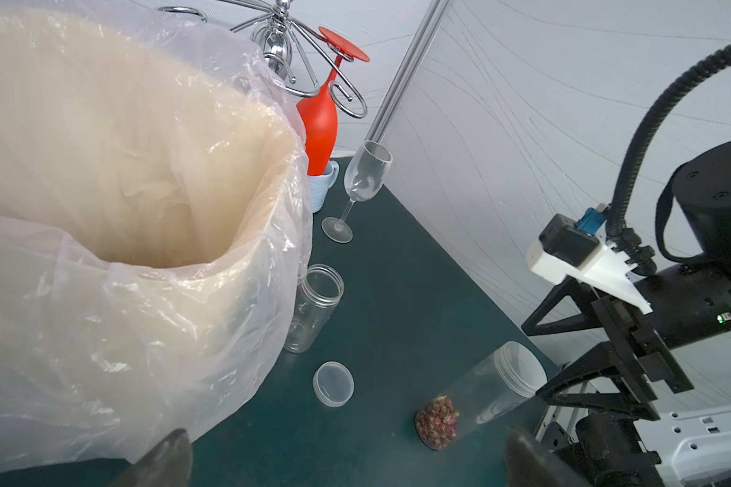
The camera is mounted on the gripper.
Prompt: fingertips to the tall jar near (482, 393) under 70 centimetres? Return a boolean.
Response: true

Prompt: Where does the tea near (437, 421) sit, left or right, with respect to the gripper?
Response: right

Prompt: How far ahead of your fingertips is the tea near (437, 421), counting only the way the gripper faces? [cm] Just the number.
Response: 22.4

